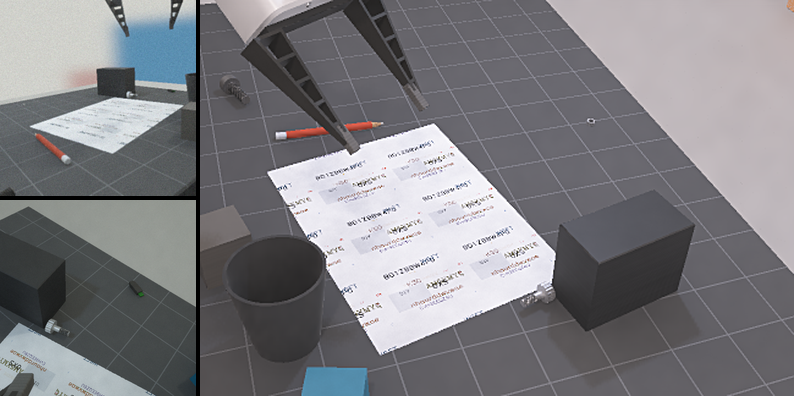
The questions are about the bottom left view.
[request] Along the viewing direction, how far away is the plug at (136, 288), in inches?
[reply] 15.3
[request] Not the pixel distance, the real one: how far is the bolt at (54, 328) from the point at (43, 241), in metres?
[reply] 0.198
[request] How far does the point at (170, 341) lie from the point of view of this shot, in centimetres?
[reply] 34.4
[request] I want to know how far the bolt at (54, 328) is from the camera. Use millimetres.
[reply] 324
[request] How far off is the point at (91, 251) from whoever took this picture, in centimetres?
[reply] 44.8
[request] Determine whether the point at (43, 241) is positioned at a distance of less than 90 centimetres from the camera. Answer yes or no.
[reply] Yes.
